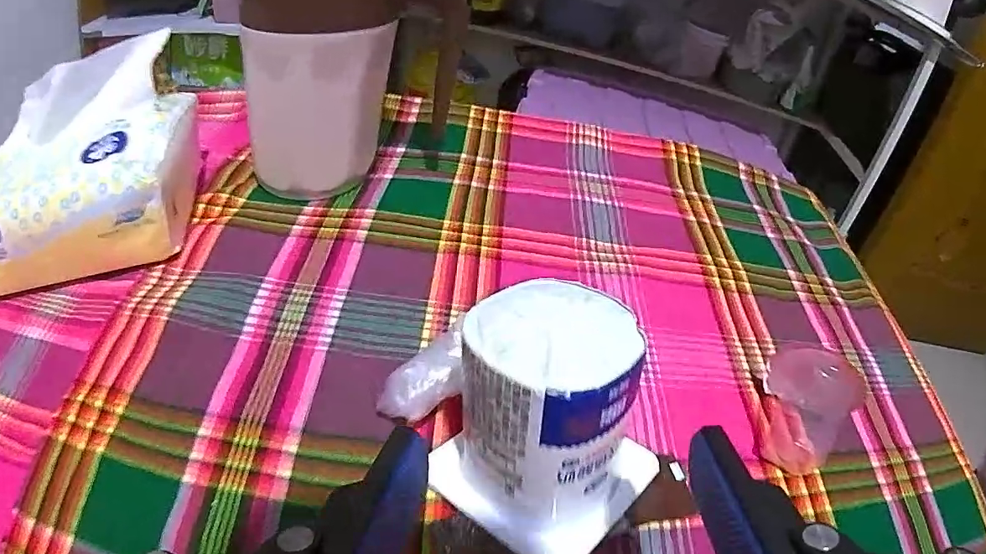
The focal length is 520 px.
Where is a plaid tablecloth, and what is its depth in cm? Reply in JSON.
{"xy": [148, 384], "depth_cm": 15.0}
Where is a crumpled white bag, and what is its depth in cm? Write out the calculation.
Position in the image: (422, 375)
Edge pixels: (412, 357), (444, 399)
Span in pixels = √((444 - 412)² + (399 - 357)²) = 53 px
True span ≈ 1.8 cm
Depth = focal length × true span / span in pixels = 520 × 1.8 / 53 = 17.7 cm
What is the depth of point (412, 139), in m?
0.318
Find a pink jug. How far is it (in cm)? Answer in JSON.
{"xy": [317, 75], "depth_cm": 20.4}
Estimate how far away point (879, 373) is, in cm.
25.7
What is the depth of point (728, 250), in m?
0.306
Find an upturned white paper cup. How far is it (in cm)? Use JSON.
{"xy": [552, 384], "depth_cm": 11.9}
